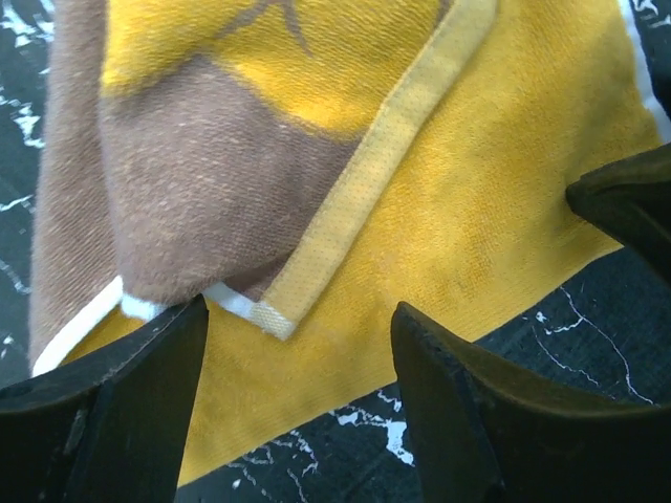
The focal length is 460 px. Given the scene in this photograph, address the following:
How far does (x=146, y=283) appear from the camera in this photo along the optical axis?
0.443ft

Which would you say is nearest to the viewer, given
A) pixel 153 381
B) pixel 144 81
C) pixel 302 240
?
pixel 153 381

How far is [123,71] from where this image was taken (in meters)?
0.129

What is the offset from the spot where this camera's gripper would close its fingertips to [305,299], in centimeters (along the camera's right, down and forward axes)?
(0.2, -0.3, 1.1)

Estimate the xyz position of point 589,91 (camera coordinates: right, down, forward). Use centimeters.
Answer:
(9.1, -5.7, 16.8)

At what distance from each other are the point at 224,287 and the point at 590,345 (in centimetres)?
14.6

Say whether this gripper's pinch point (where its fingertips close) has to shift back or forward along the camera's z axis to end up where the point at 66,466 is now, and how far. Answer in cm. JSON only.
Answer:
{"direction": "back", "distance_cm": 8.6}

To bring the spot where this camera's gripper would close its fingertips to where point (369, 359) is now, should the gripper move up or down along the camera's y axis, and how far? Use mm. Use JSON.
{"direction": "down", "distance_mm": 21}

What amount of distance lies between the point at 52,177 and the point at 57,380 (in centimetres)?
8.6

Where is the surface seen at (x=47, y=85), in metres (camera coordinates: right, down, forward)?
(-0.095, -0.055, 0.142)

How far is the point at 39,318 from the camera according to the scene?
5.66 inches

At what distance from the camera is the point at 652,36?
0.170 m

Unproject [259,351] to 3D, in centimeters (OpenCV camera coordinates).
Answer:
(-2.8, 3.7, 16.6)

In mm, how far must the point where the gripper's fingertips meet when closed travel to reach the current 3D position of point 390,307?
39

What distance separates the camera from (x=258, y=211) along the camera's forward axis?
146mm

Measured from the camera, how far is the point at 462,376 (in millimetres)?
88

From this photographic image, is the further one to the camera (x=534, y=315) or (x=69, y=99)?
(x=534, y=315)

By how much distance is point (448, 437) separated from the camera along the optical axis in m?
0.092

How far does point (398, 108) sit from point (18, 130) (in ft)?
0.419

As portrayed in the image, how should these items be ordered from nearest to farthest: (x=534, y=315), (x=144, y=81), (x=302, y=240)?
(x=144, y=81) → (x=302, y=240) → (x=534, y=315)

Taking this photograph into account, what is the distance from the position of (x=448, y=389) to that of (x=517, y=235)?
99 millimetres

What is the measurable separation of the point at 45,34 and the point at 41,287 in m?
0.083

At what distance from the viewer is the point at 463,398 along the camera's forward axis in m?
0.083

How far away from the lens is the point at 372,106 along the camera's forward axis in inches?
6.03

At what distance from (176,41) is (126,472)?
0.378 ft

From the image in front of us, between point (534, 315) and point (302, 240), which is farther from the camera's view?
point (534, 315)
